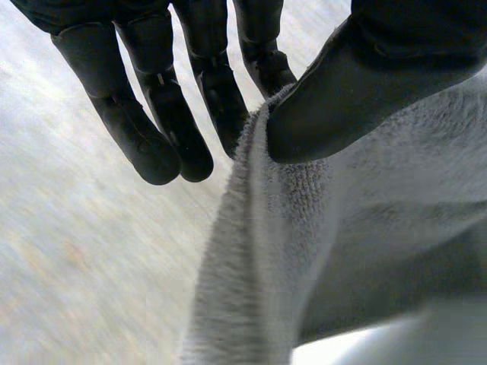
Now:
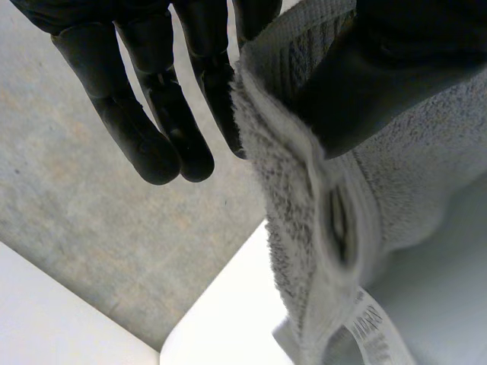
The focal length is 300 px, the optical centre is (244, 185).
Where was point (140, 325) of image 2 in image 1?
out of view
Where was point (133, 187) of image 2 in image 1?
[85, 336]
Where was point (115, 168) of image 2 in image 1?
[67, 310]
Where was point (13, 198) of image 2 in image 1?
out of view
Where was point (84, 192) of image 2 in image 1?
[19, 341]
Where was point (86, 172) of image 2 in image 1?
[30, 313]
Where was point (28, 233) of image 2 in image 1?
out of view
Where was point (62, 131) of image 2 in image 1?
[15, 260]
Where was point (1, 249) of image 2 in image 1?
out of view
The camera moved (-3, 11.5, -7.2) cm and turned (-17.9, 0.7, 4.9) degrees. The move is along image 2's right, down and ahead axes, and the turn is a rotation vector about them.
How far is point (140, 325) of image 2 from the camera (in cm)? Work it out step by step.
In image 1: out of view, so can't triangulate
Depth by eye ≈ 67.5 cm
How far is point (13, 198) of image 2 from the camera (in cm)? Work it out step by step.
In image 1: out of view, so can't triangulate
Depth by eye ≈ 60.0 cm
